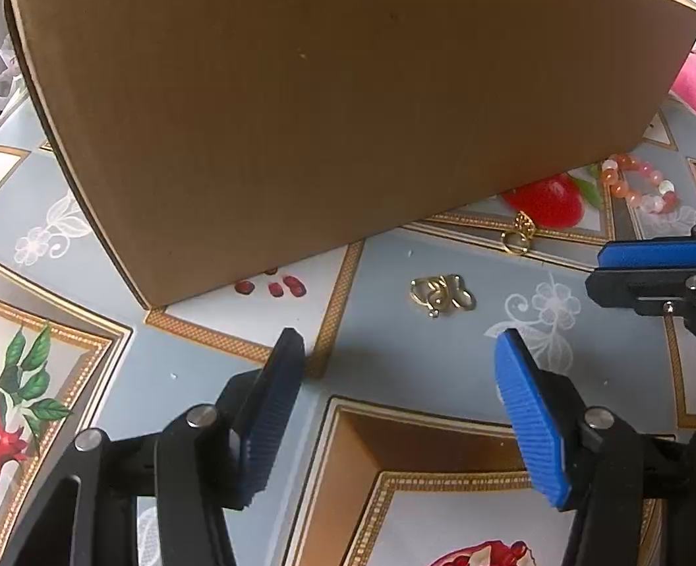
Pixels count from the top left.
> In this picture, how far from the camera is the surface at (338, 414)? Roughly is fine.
It's 12 cm away.
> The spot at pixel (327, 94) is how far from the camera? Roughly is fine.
Close to 9 cm.
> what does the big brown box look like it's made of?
cardboard
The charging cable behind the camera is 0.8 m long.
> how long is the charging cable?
0.8 m
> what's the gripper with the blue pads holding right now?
nothing
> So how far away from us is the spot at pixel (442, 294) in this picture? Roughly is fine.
Close to 15 cm.
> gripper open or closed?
The gripper is open.
